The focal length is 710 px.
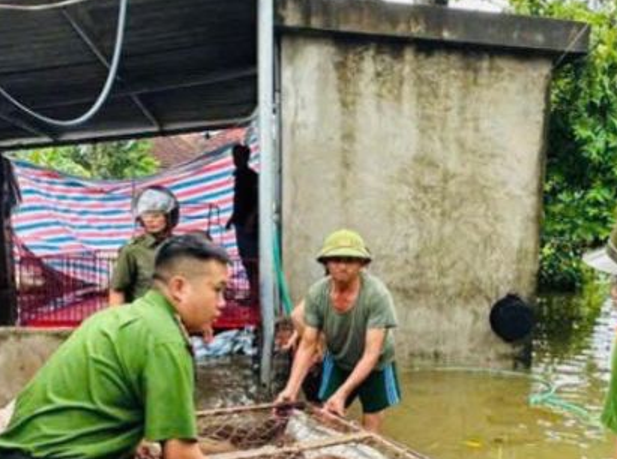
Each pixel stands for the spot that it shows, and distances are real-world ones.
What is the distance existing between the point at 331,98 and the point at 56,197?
7.47 metres

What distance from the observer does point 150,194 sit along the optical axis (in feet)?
20.6

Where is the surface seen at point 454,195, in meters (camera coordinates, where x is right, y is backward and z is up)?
(1.64, -7.90, 0.36)

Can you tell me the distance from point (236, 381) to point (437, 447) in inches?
122

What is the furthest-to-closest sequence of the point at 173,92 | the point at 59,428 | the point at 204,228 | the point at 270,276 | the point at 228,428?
the point at 204,228 → the point at 173,92 → the point at 270,276 → the point at 228,428 → the point at 59,428

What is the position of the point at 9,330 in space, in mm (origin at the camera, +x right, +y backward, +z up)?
(-3049, -7402, -1066)

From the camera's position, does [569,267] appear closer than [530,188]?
No

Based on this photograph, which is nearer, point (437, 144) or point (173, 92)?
point (437, 144)

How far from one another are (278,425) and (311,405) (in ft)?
0.89

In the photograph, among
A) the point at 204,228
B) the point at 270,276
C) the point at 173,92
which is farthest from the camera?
the point at 204,228

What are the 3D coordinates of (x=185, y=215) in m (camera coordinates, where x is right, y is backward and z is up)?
(-2.05, -12.20, 0.20)

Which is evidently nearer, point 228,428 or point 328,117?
point 228,428

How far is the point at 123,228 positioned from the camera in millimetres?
13255

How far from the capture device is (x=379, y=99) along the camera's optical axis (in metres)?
7.72

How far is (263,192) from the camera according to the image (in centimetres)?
689

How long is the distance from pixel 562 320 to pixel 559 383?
18.9 ft

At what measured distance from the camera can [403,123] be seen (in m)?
7.77

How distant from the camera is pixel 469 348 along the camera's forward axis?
7968mm

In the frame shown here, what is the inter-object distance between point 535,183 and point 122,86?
5.30m

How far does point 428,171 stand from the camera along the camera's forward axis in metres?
7.85

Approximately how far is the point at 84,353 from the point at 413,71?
5796 mm

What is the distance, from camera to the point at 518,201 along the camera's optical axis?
26.0ft

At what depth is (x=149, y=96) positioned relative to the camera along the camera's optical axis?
10069 millimetres
